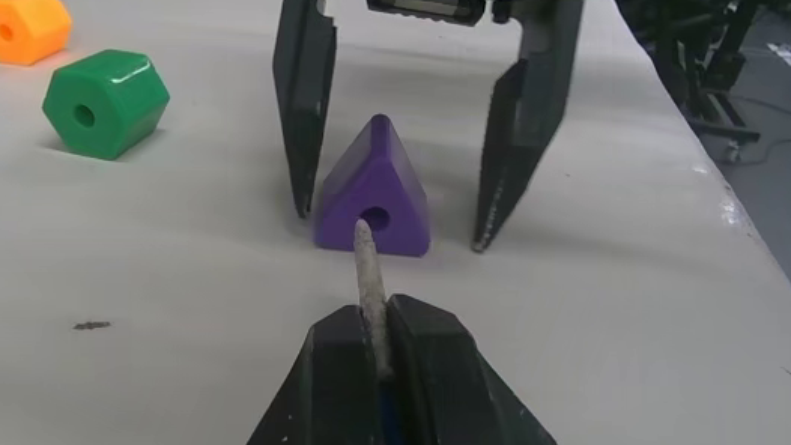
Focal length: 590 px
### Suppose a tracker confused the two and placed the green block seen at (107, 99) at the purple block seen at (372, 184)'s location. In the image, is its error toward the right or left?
right

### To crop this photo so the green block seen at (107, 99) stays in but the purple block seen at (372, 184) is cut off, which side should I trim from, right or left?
right

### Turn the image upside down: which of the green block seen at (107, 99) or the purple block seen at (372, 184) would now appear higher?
the purple block

